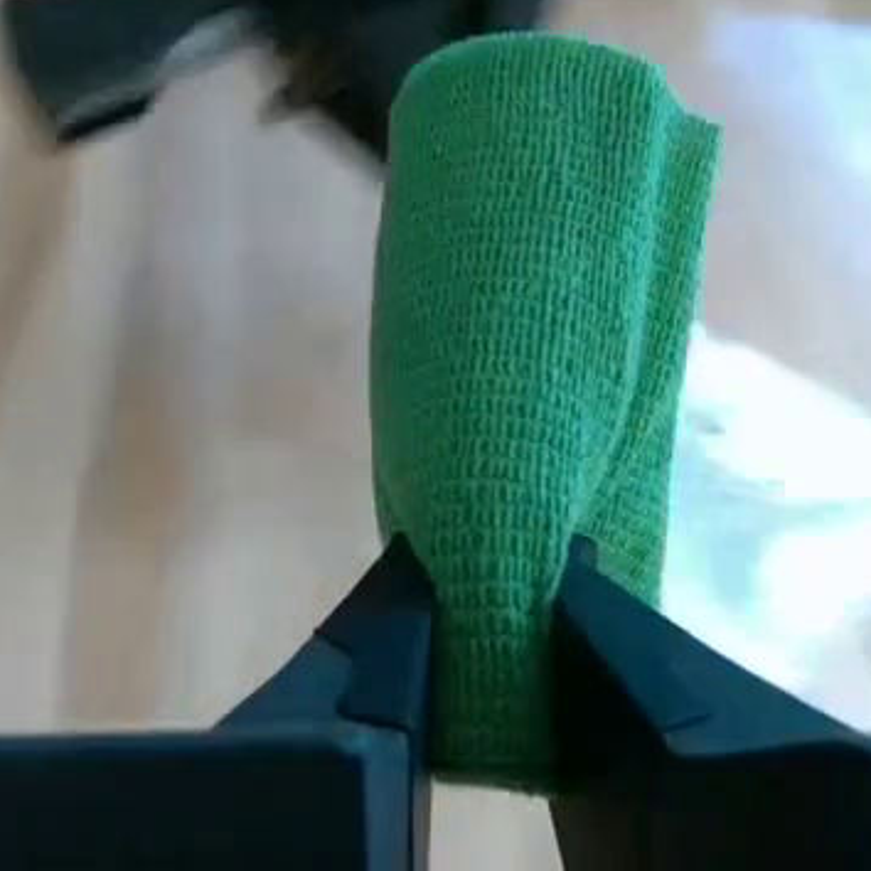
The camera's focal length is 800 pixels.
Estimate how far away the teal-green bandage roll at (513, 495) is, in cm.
9.6
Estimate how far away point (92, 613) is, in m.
0.229
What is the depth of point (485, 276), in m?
0.097
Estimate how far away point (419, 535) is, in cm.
9.1
